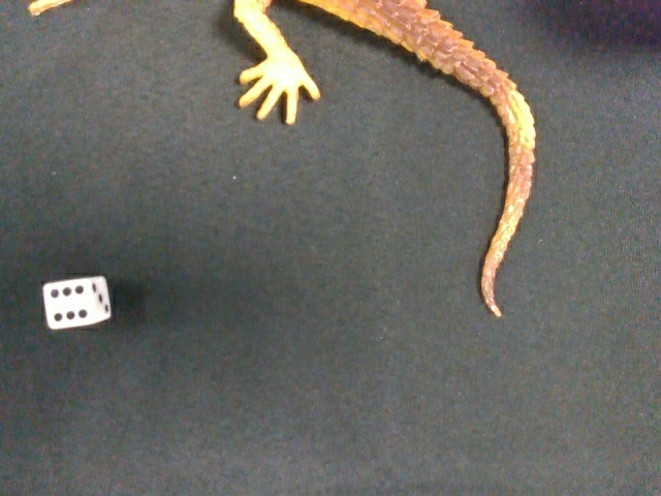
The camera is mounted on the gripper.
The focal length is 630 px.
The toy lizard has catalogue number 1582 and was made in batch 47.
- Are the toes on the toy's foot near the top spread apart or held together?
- spread apart
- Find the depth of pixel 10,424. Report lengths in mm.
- 233 millimeters
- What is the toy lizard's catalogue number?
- 1582
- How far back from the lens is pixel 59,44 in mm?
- 230 millimeters
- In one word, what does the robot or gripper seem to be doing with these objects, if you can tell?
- unclear
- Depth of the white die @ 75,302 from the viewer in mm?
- 215 millimeters
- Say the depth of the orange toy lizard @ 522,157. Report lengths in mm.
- 224 millimeters
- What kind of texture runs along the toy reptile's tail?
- bumpy, ridged scales
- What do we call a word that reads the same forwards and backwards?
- A word that reads the same in both directions is called a palindrome.
